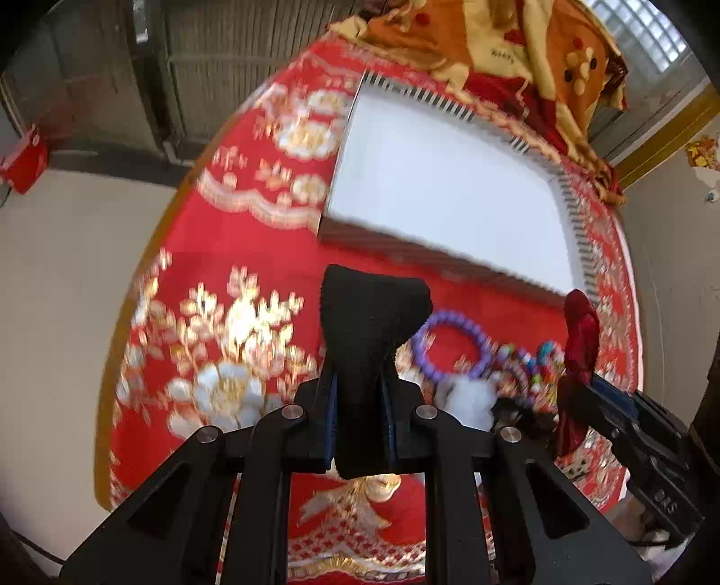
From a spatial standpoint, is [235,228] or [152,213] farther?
[152,213]

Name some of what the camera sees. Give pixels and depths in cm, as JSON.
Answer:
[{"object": "red brocade tablecloth", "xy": [270, 234], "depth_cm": 20.1}, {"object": "black velvet scrunchie", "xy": [365, 333], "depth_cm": 10.5}]

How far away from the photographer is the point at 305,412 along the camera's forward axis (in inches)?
3.13

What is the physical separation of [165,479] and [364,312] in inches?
3.59

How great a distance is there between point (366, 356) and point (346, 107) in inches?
11.53

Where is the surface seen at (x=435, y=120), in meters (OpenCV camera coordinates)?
(0.102, -0.225, 0.298)

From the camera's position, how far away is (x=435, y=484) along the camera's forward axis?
2.05 inches

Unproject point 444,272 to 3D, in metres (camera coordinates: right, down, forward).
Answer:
(0.073, -0.018, 0.224)

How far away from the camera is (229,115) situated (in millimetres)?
822

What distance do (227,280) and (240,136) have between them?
136 mm

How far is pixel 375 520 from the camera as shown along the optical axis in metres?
0.157

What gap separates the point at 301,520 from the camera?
0.146m

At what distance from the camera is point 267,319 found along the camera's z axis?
18.3 centimetres

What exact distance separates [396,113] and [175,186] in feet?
3.834

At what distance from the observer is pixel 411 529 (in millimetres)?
159

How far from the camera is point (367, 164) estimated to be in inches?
9.56

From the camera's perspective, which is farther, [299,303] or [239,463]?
[299,303]

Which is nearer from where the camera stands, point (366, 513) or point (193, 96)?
point (366, 513)
